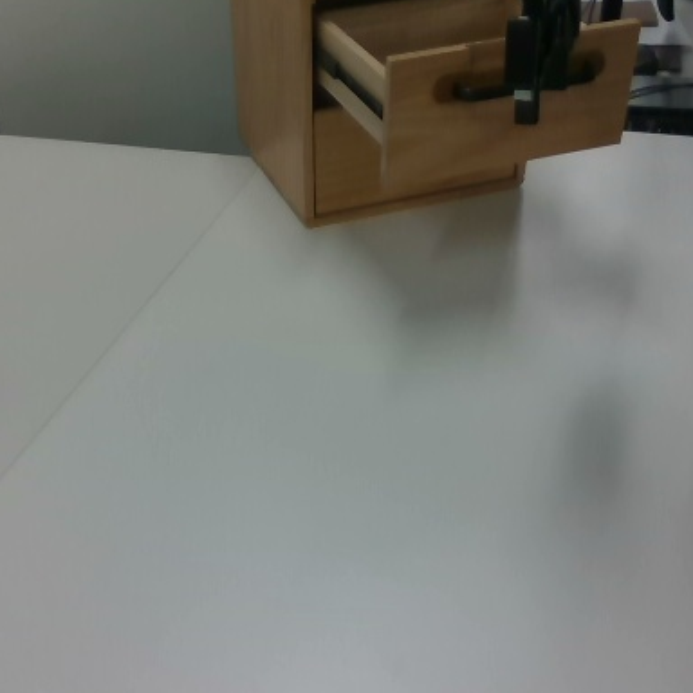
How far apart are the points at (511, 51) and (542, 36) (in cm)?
4.1
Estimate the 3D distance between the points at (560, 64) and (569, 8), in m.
0.075
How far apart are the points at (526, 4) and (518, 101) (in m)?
0.086
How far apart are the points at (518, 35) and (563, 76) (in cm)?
13.6
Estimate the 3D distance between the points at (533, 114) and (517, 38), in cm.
8.1
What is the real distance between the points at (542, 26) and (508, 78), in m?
0.055
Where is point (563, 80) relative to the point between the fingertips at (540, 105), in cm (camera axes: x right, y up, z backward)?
2.9, 3.1, -1.9
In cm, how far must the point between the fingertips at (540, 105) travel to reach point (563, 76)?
4.7
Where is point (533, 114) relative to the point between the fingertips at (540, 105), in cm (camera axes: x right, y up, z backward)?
-1.9, -2.0, 4.3
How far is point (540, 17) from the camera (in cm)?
99.8
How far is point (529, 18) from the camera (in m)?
0.992
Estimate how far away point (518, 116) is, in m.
1.043
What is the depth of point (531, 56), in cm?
98.9
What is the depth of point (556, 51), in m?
1.092
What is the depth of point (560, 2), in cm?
103.0
